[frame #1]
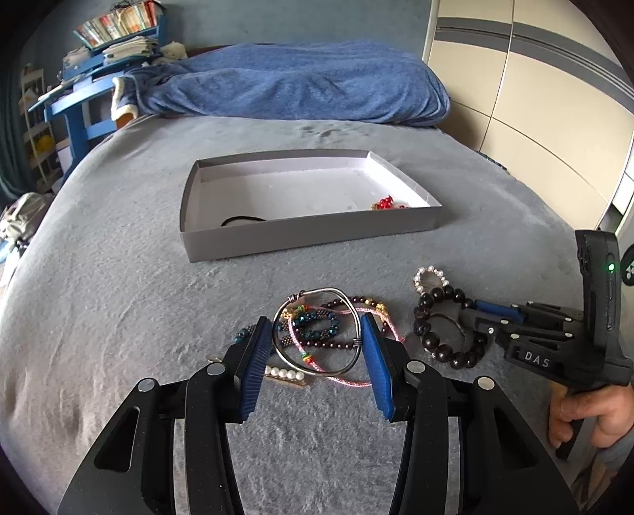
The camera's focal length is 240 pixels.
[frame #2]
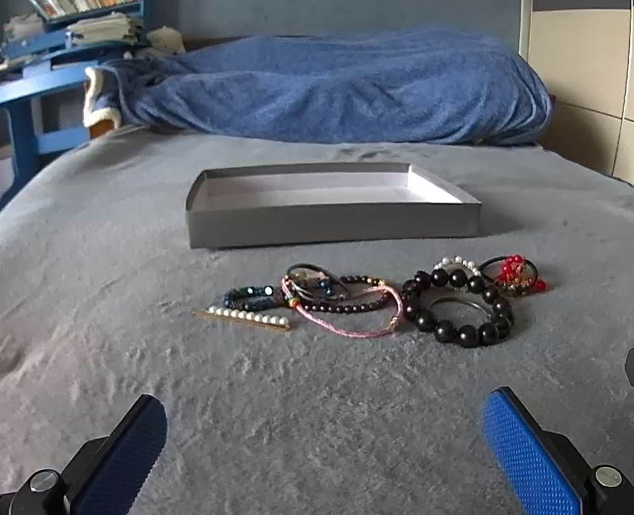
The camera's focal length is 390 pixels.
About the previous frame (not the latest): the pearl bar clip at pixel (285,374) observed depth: 5.8 inches
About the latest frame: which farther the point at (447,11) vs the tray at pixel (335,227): the point at (447,11)
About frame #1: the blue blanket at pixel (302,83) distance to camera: 28.2 inches
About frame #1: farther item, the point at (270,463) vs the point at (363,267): the point at (363,267)
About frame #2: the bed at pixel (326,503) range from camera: 5.1 inches
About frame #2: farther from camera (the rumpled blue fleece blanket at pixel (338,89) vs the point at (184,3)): the point at (184,3)
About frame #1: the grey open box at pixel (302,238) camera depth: 8.9 inches
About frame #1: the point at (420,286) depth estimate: 8.4 inches
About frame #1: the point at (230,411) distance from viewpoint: 2.4 inches
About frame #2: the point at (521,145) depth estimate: 42.1 inches
